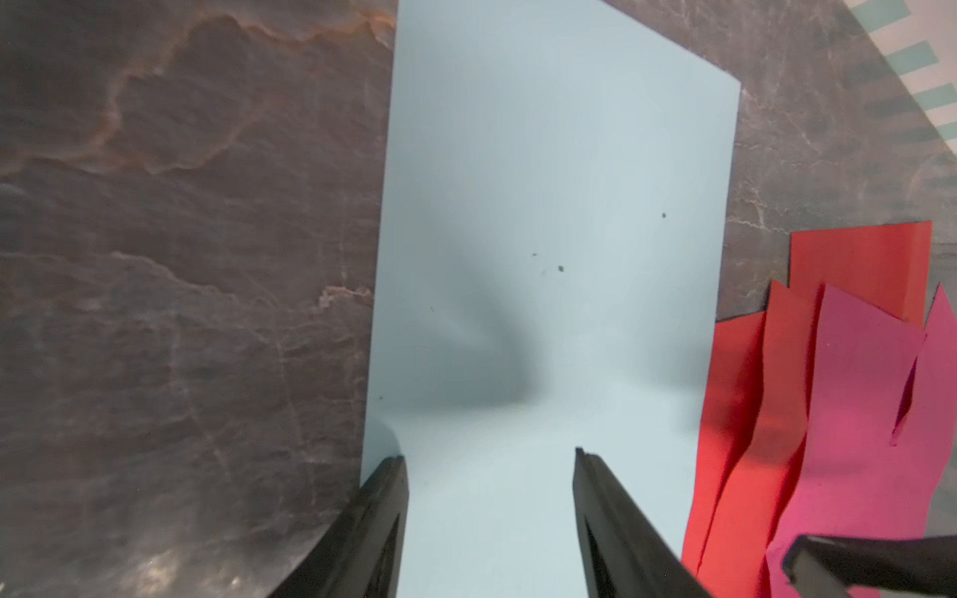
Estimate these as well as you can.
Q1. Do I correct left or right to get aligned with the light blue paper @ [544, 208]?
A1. right

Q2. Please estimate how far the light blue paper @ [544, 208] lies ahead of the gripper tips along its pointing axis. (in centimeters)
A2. 4.8 cm

